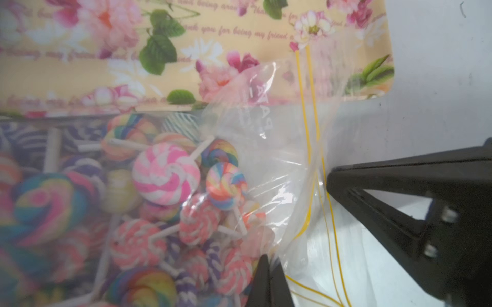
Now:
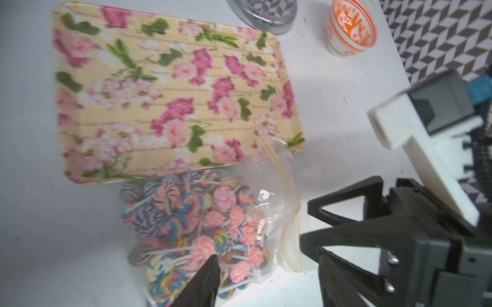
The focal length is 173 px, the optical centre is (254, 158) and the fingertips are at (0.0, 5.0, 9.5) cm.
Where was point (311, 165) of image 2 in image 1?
[391, 128]
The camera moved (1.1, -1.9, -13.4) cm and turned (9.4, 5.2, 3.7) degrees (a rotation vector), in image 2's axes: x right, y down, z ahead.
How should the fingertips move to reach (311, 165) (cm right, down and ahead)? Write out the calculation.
In image 1: (391, 128)
Lens distortion: small
Corrected for the turn = (391, 128) rotated by (-9.4, -5.2, -3.7) degrees = (364, 150)
Shift in x = 364 - 311 = 53 px
Pixels from centre = 364 - 254 = 110 px
Depth = (focal length * move right - pixels from centre * move ahead) / shift = (173 * 1.1 - 110 * (-13.4)) / 53 = (190.3 - (-1474)) / 53 = 1664.3 / 53 = 31.4 cm
Right of the camera ~ 10.4 cm
Down from the camera ~ 1.1 cm
Offset = (right, down, depth) - fingertips = (10.4, 1.1, 31.4) - (0.0, 5.0, 9.5) = (10.4, -3.9, 21.9) cm
Is that point where the fingertips would close? no
